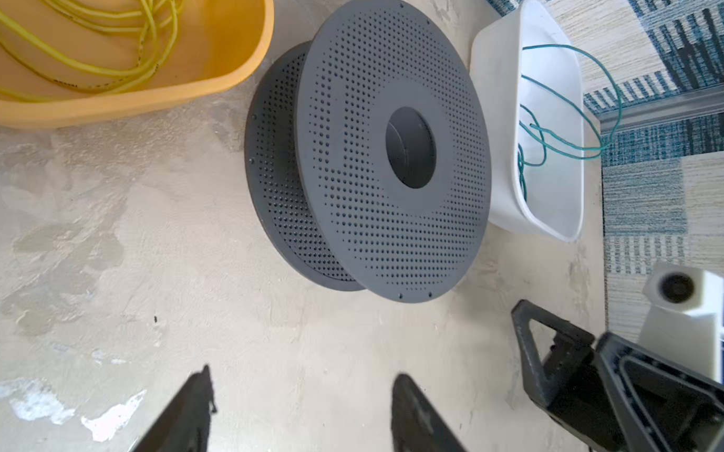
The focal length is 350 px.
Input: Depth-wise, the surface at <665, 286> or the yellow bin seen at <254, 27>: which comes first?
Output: That's the yellow bin seen at <254, 27>.
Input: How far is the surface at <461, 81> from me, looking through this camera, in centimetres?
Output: Its depth is about 29.9 cm.
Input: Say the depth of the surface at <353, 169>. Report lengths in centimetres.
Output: It's about 21.3 cm away.
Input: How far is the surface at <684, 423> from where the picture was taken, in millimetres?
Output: 246 mm or so.
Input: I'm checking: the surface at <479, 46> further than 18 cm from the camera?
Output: Yes.
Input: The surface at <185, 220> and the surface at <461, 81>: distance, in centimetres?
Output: Estimated: 23.7 cm.
